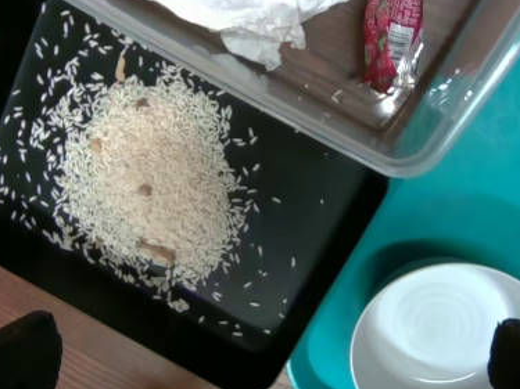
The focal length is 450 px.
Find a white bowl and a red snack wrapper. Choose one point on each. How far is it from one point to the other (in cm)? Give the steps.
White bowl: pixel (431, 317), depth ~ 30.4 cm
Red snack wrapper: pixel (394, 8), depth ~ 24.1 cm
Difference in the image plane ~ 19.0 cm
Depth difference = 30.4 - 24.1 = 6.3 cm
Total distance = sqrt(difference in the image plane**2 + depth difference**2) = sqrt(19.0**2 + 6.3**2) = 20.0 cm
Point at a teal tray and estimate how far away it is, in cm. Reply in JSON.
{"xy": [512, 209], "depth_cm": 29.1}
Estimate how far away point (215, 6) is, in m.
0.252
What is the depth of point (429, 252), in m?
0.302
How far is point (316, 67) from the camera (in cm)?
29.0
